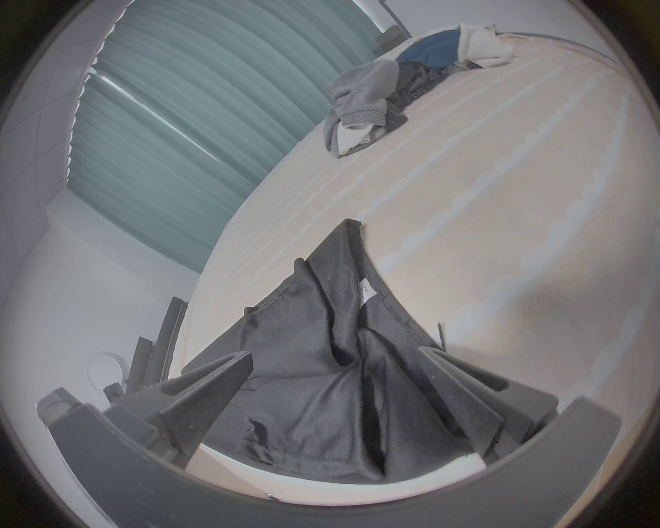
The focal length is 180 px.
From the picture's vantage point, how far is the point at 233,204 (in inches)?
63.36

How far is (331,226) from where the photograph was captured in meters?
0.234

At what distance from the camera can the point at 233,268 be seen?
0.493 m

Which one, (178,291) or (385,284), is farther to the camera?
(178,291)

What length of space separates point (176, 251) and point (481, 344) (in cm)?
276.8

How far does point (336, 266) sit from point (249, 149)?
161.8 cm

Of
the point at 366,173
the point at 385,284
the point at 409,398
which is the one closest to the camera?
the point at 409,398

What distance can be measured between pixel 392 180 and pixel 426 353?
0.191 meters

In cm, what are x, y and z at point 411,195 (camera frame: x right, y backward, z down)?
(8.4, -16.4, -7.0)

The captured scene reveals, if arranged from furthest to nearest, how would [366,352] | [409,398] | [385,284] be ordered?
[385,284], [366,352], [409,398]

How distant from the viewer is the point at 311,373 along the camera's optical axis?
0.418 feet

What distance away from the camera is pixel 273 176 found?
0.938 metres

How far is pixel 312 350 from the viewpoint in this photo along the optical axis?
13.7cm

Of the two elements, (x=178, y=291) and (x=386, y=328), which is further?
(x=178, y=291)

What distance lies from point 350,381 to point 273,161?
5.526ft

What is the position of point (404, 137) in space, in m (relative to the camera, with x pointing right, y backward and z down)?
(0.116, -0.226, -0.196)

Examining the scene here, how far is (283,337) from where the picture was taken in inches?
6.78

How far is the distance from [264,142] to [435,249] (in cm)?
162.7

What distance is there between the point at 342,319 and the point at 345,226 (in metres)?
0.089

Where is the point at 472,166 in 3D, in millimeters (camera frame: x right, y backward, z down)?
(135, -126, -93)

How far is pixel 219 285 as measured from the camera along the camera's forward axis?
529mm

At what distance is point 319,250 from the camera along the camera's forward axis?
0.197 meters

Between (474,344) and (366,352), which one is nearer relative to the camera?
(474,344)
